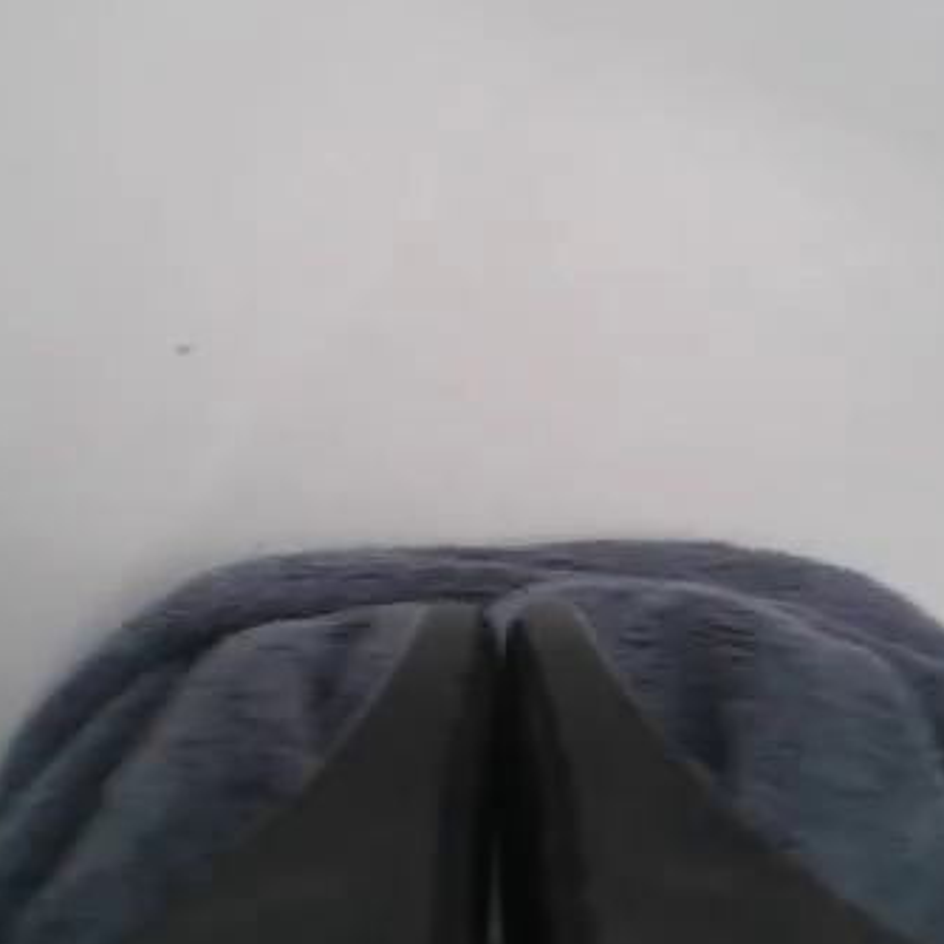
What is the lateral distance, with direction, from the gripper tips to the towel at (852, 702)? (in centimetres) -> Something like 4.3 cm to the right.
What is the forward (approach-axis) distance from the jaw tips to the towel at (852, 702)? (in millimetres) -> It's 41 mm.
